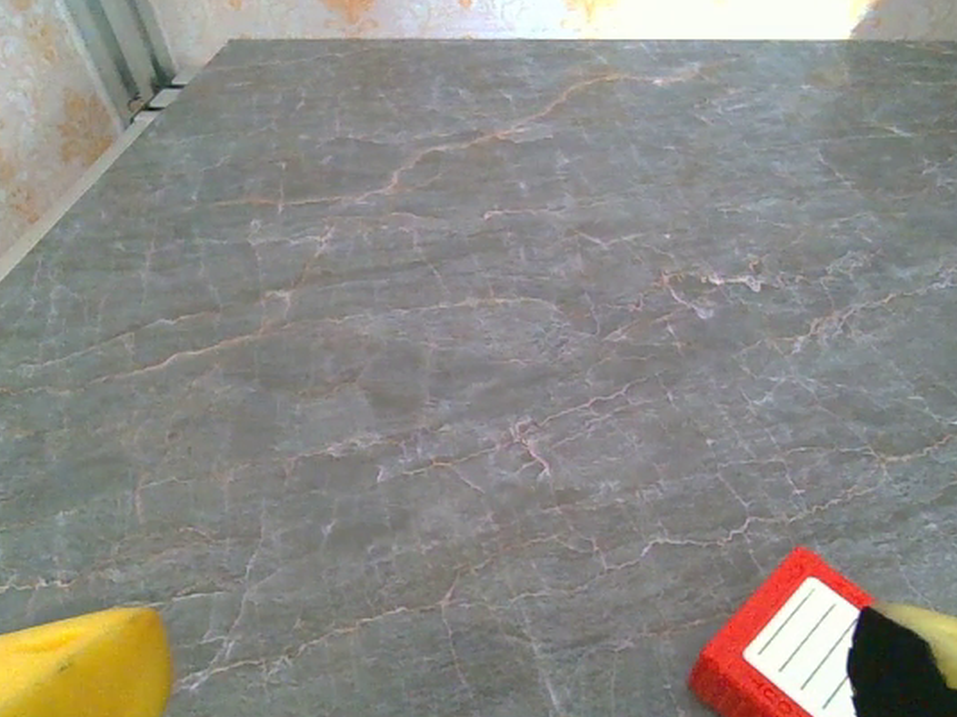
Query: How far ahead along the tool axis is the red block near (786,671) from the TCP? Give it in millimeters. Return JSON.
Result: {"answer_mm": 35}
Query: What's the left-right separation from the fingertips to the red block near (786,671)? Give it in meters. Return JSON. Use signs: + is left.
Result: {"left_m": -0.06}
